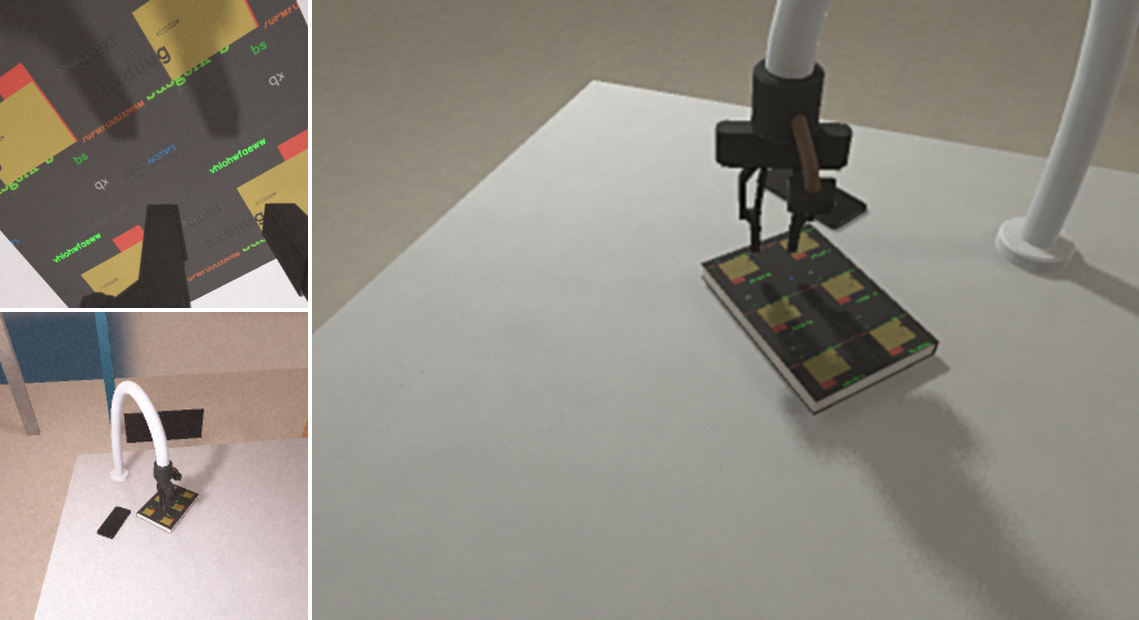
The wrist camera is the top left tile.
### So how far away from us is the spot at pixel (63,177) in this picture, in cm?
It's about 14.7 cm away.

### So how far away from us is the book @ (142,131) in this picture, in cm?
It's about 14.2 cm away.

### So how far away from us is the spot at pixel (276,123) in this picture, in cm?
It's about 14.2 cm away.

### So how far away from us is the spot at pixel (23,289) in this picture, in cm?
It's about 19.1 cm away.

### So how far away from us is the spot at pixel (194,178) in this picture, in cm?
It's about 14.9 cm away.

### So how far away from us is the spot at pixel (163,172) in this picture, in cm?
It's about 14.8 cm away.

